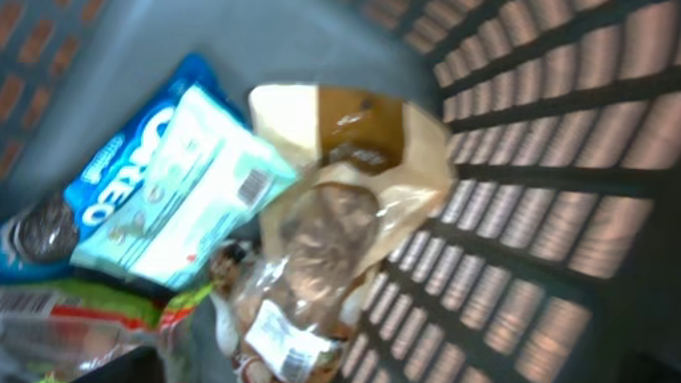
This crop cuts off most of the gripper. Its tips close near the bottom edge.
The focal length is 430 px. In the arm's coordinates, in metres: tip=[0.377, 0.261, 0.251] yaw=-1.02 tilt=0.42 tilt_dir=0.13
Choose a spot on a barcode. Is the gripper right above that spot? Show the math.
Barcode: pixel (254, 185)
Where the gripper would land: (330, 253)
Gap right in the image ≈ -0.048 m
Gap up in the image ≈ 0.041 m
Image right, in the arm's axes = (cos(yaw), sin(yaw)) = (cos(-1.02), sin(-1.02)) = (0.523, -0.852)
Image up, in the arm's axes = (-sin(yaw), cos(yaw)) = (0.852, 0.523)
Move = gap right · image right + gap up · image up = -0.048 · (0.523, -0.852) + 0.041 · (0.852, 0.523) = (0.010, 0.062) m
New position = tip + move = (0.377, 0.261) + (0.010, 0.062) = (0.387, 0.323) m
Distance to move = √(0.010² + 0.062²) = 0.063 m
Lined up (within 0.02 m)? 0.063 ≥ 0.02, so no
